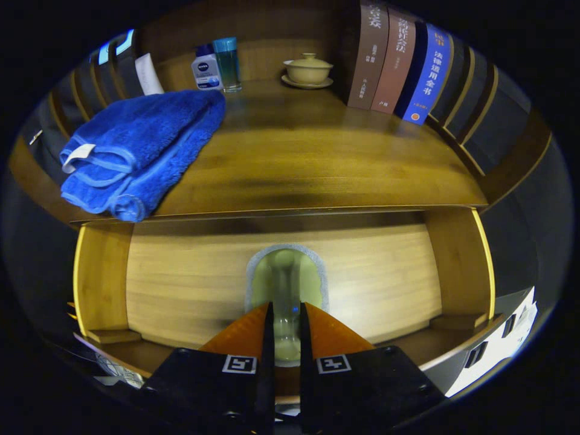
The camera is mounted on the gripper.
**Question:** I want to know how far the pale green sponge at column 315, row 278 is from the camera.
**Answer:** 14.8cm.

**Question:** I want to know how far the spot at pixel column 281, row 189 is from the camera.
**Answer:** 15.9cm.

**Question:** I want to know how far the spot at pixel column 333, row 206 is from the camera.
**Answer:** 15.1cm.

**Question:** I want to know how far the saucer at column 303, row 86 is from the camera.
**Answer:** 25.6cm.

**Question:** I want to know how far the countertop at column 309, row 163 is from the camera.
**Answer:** 17.5cm.

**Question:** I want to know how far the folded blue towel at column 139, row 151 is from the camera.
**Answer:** 11.6cm.

